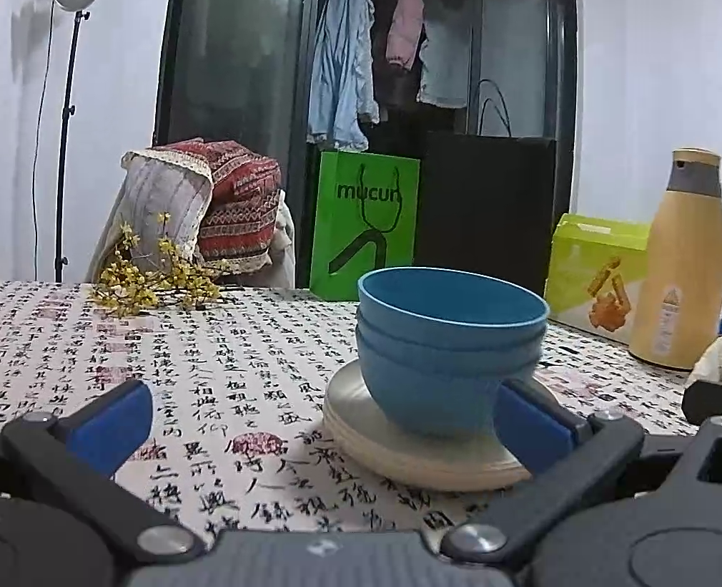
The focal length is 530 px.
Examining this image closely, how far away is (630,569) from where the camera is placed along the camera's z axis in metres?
0.054

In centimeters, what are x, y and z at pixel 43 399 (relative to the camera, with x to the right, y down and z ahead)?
(-29.2, 10.4, 42.7)

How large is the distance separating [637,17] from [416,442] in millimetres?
3612

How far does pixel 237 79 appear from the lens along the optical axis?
7.605 feet

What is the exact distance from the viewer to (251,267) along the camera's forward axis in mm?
1500

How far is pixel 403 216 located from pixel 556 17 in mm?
2738

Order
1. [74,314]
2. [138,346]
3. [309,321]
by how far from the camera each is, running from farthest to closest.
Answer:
[309,321]
[74,314]
[138,346]

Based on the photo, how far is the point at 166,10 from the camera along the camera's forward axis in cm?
200.3

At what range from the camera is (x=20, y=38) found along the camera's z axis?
1625 mm

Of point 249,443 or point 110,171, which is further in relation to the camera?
point 110,171

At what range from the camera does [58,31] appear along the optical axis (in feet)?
5.548

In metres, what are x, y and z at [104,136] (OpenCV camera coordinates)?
(-1.049, -0.635, 1.949)

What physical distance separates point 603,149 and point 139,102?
2.718 m

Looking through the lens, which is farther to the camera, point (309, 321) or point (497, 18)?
point (497, 18)

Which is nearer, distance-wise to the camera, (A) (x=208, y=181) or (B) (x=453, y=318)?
(B) (x=453, y=318)

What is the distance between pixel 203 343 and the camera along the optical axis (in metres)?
0.662

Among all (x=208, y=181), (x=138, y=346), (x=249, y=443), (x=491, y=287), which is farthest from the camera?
(x=208, y=181)

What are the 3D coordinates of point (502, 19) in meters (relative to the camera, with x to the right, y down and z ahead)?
(0.873, -1.606, 2.812)

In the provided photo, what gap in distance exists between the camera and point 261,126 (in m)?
2.415

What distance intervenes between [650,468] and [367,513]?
0.279 metres

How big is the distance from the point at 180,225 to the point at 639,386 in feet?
3.657

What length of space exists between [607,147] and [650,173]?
0.340m

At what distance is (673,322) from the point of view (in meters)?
0.687
